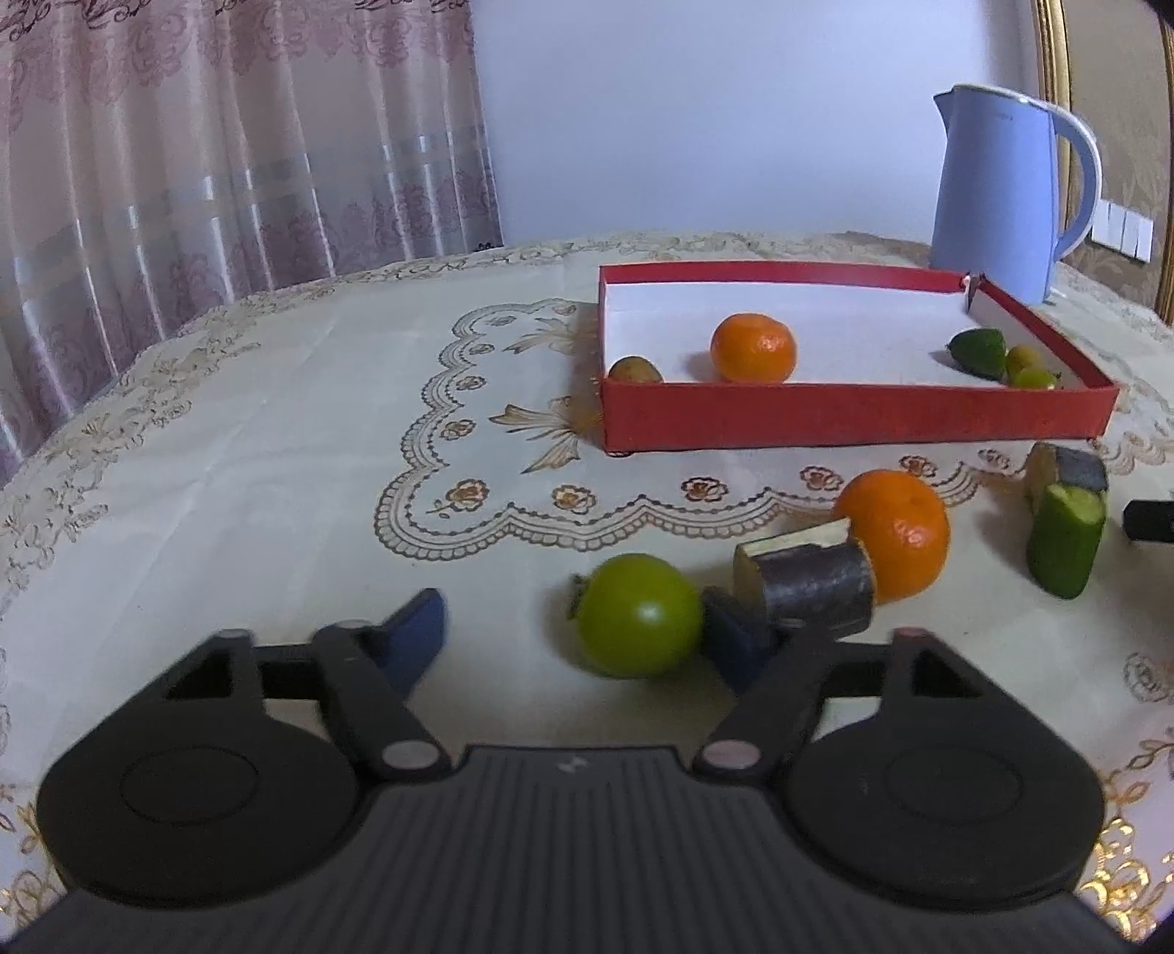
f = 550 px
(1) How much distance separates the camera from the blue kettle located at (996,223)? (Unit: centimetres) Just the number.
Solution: 38.1
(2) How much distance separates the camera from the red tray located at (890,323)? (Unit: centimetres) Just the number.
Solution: 33.2
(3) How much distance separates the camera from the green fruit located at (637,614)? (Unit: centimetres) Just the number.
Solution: 12.9
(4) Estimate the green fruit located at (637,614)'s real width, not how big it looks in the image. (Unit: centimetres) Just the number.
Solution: 3.2
